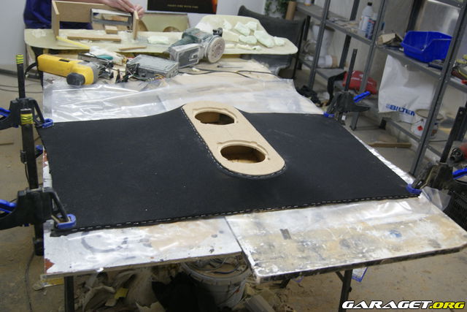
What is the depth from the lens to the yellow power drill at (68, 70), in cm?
183.6
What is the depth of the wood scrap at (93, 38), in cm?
213.2
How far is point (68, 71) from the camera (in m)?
1.80
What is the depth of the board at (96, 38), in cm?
213.2
